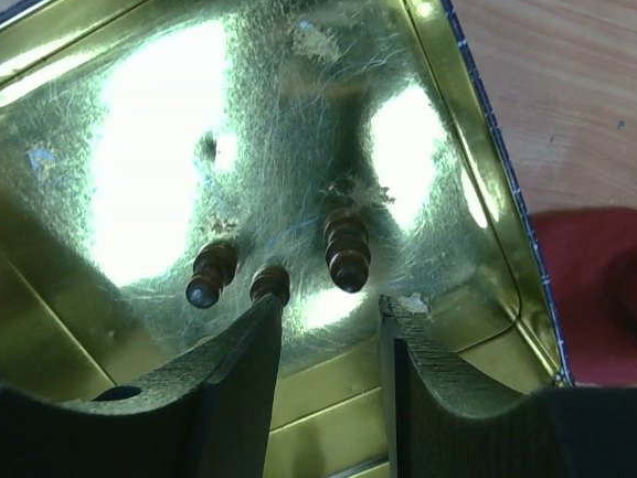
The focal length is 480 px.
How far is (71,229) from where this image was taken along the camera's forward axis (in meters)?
0.180

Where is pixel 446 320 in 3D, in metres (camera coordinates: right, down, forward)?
(0.053, 0.034, 0.192)

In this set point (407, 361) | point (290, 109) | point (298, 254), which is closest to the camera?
point (407, 361)

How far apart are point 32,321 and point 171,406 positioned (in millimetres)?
147

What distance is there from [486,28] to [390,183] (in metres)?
0.061

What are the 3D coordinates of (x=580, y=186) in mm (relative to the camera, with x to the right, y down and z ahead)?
(101, -20, 176)

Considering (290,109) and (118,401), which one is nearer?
(118,401)

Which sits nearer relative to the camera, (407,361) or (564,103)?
(407,361)

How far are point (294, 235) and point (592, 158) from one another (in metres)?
0.116

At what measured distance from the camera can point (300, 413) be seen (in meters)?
0.210

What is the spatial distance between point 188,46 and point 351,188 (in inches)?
2.81

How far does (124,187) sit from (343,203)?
7.9 centimetres

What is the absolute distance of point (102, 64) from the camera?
0.522ft

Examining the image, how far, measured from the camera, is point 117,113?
0.539 feet

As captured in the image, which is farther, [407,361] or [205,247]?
[205,247]

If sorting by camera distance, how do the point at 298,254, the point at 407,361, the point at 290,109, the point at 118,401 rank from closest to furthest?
the point at 118,401 < the point at 407,361 < the point at 290,109 < the point at 298,254

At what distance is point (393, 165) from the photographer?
0.169 m

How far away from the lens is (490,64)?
161 millimetres

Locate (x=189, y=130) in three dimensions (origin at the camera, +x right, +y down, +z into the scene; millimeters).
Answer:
(-44, -37, 166)

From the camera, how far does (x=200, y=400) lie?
0.237 feet

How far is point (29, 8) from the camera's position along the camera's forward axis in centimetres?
10.8

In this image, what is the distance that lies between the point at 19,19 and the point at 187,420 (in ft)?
0.333

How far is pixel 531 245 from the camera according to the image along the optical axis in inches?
5.01
